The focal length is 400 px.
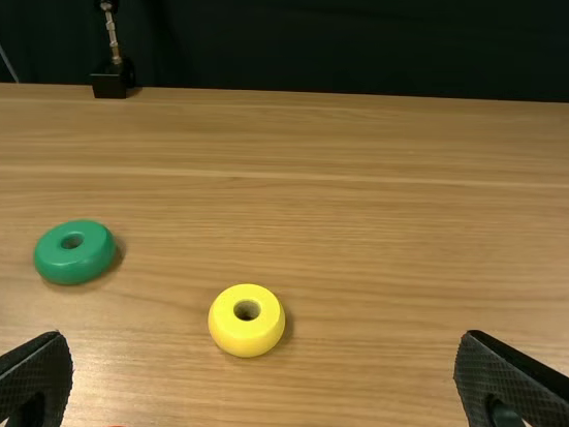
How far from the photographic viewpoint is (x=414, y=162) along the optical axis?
45.0 cm

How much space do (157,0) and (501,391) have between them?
700mm

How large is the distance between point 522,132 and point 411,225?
0.904ft

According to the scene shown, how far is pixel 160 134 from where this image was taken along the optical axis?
0.472 meters

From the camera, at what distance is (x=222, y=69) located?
67.5 centimetres

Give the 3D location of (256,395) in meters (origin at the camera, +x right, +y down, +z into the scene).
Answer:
(-0.016, 0.105, 0.231)

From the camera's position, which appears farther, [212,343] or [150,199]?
[150,199]

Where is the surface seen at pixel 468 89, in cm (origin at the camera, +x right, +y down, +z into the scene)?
(29.8, -20.2, 66.4)

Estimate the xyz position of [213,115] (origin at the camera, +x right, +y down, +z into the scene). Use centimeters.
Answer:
(-9.4, -12.9, 52.1)

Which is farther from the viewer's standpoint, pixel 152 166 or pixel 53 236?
pixel 152 166

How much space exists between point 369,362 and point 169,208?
215 mm

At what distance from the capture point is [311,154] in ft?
1.487

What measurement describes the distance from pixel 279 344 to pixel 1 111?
50.2 cm

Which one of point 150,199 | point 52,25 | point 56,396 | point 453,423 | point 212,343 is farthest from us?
point 52,25

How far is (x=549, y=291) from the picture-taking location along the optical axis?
311 millimetres

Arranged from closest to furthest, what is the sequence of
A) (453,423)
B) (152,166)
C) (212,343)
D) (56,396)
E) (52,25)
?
(56,396) < (453,423) < (212,343) < (152,166) < (52,25)

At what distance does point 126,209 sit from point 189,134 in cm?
15.1

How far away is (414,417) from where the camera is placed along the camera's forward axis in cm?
22.8

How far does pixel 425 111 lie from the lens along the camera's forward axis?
563 millimetres

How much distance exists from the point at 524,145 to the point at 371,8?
0.297 m

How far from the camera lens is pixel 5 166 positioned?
403mm

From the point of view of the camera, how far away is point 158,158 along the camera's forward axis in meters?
0.431

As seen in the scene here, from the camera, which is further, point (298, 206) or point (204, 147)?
point (204, 147)
